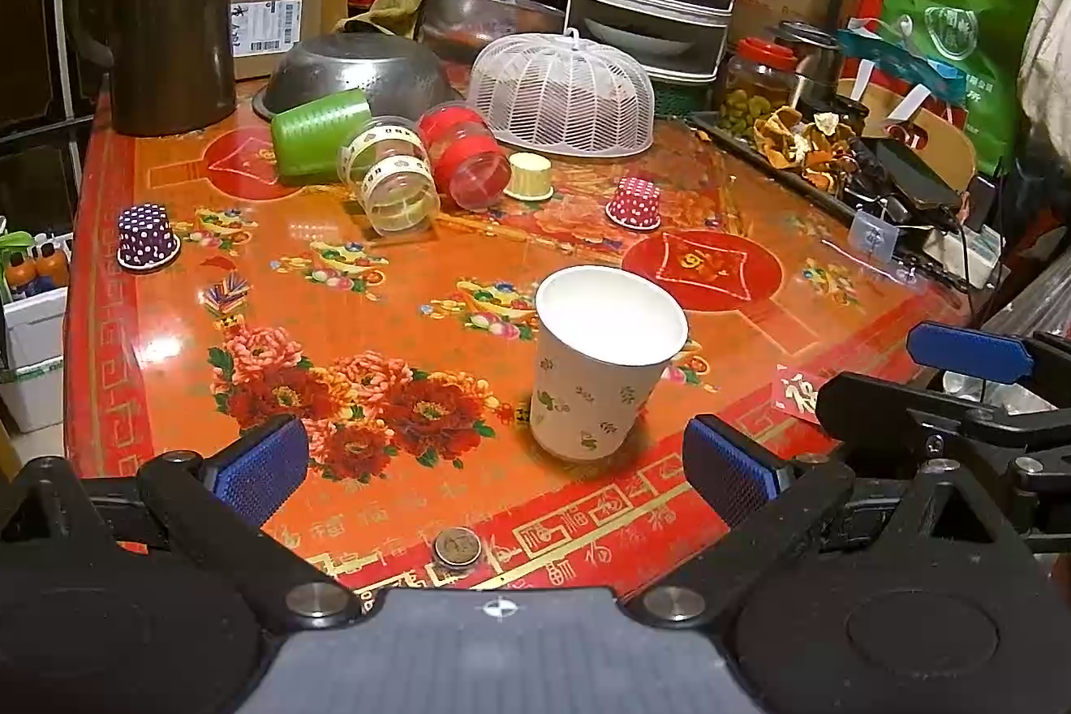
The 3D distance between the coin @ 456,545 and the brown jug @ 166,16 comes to 57.8 cm.
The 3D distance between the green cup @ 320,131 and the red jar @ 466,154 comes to 12.8 cm.
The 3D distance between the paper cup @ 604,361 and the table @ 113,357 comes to 28.3 cm.
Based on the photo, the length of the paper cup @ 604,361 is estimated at 9.6 cm.
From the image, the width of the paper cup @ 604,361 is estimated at 6.0 cm.
